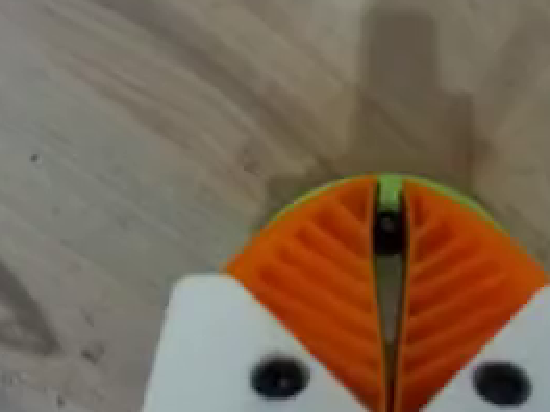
* **the screw @ (x=386, y=229) camera range:** 18.9 cm
